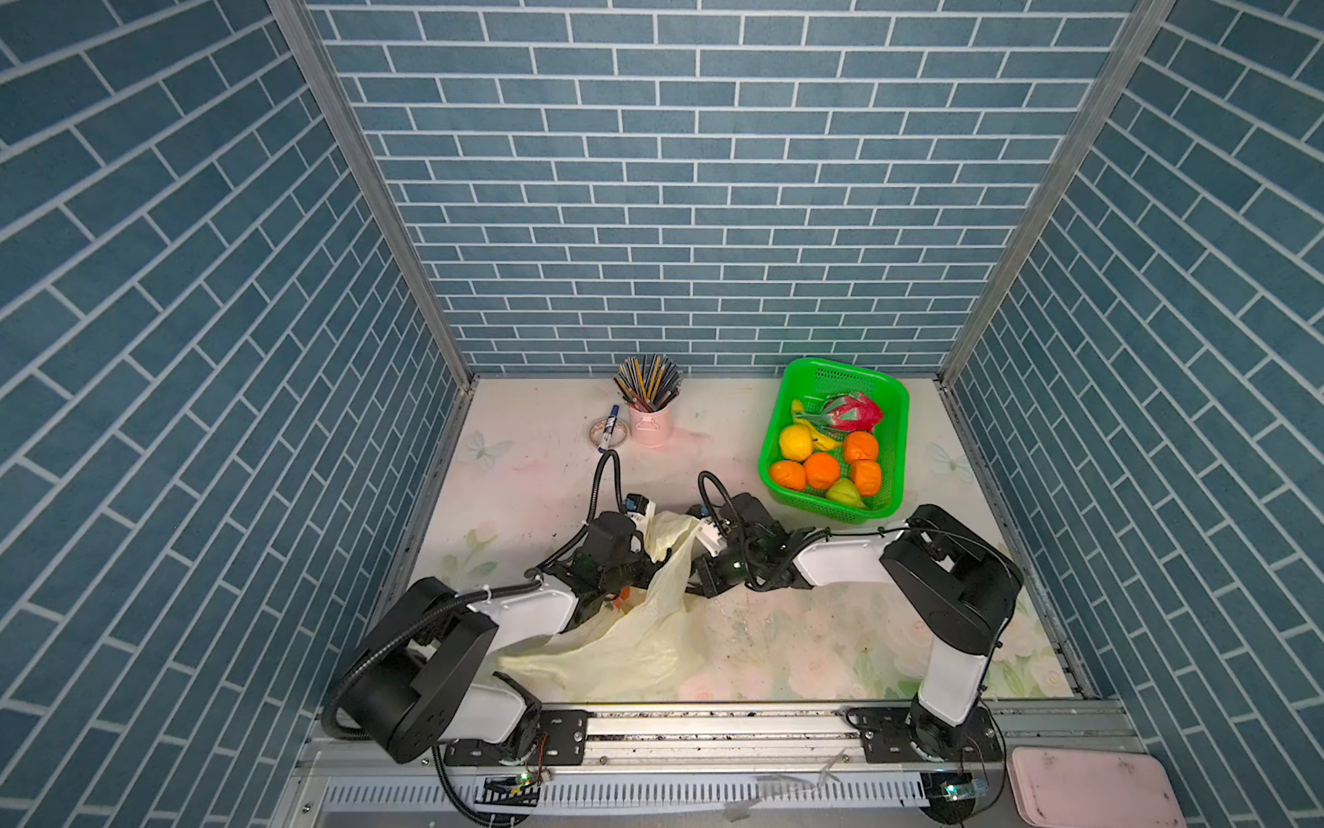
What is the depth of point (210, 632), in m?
0.600
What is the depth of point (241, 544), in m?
0.640
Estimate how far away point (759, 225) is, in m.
0.971
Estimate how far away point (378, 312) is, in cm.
93.5
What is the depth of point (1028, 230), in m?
0.956
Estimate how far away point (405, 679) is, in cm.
44.1
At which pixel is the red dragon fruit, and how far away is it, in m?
(847, 412), 1.065 m
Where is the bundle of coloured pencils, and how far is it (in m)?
(649, 383), 1.056 m
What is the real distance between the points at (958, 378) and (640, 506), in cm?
88.9
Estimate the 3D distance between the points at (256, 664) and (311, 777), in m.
0.201
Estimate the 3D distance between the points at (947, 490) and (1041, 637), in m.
0.298
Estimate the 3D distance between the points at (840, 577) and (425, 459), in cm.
91.1
